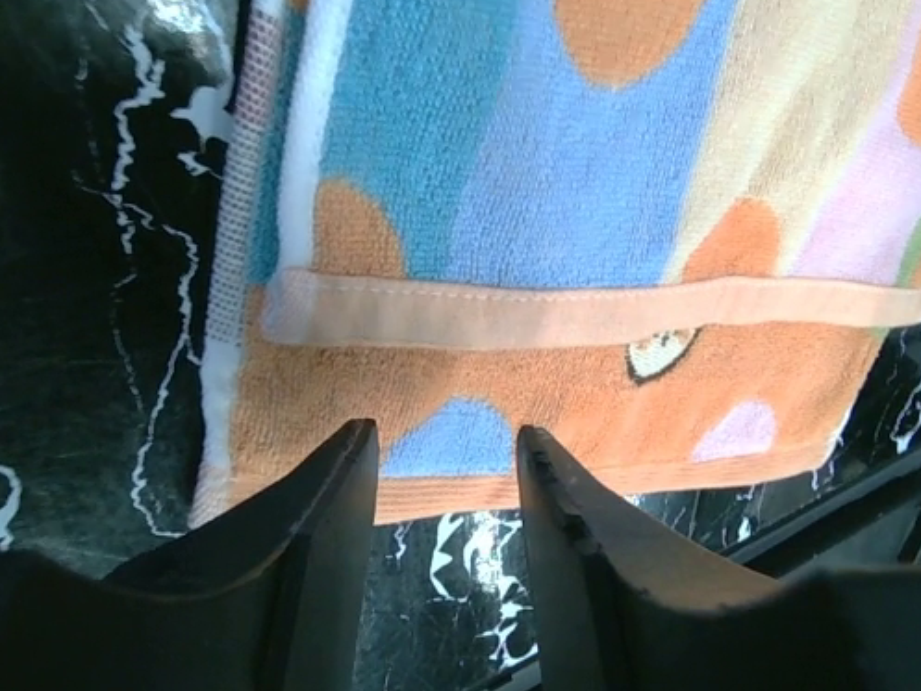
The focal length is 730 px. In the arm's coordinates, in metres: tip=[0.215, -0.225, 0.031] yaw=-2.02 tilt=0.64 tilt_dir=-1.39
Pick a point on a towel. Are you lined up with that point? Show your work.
Towel: pixel (614, 167)
Where the gripper would land if lowered straight down: (401, 397)
Gap right in the image ≈ 0.053 m
Gap up in the image ≈ 0.047 m
Image right, in the arm's axes = (cos(yaw), sin(yaw)) = (cos(-2.02), sin(-2.02)) = (-0.434, -0.901)
Image up, in the arm's axes = (-sin(yaw), cos(yaw)) = (0.901, -0.434)
Move = gap right * image right + gap up * image up = 0.053 * (-0.434, -0.901) + 0.047 * (0.901, -0.434) = (0.019, -0.068) m
Target = tip + move = (0.215, -0.225) + (0.019, -0.068) = (0.234, -0.293) m
Distance to move = sqrt(0.019^2 + (-0.068)^2) = 0.071 m
Lined up (within 0.02 m)? 0.071 >= 0.02, so no
